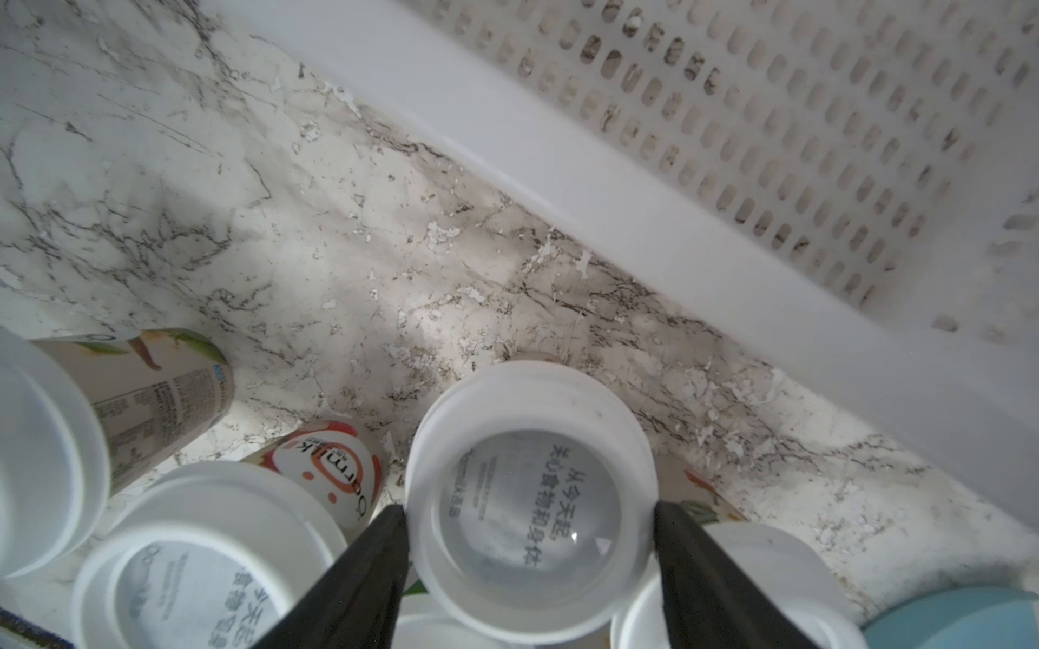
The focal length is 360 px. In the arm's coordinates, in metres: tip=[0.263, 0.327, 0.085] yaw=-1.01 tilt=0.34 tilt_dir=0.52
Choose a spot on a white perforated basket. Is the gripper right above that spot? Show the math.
White perforated basket: pixel (791, 154)
Where the gripper would land: (524, 529)
Gap right in the image ~ 0.111 m
Gap up in the image ~ 0.109 m
Image right, in the arm's axes = (cos(yaw), sin(yaw)) = (cos(-1.01), sin(-1.01)) = (0.532, -0.847)
Image up, in the arm's axes = (-sin(yaw), cos(yaw)) = (0.847, 0.532)
Move = gap right * image right + gap up * image up = 0.111 * (0.532, -0.847) + 0.109 * (0.847, 0.532) = (0.151, -0.036) m
Goal = tip + move = (0.263, 0.327) + (0.151, -0.036) = (0.414, 0.291) m
Distance to move = sqrt(0.151**2 + (-0.036)**2) = 0.155 m
Lined up (within 0.02 m)? 0.155 >= 0.02, so no
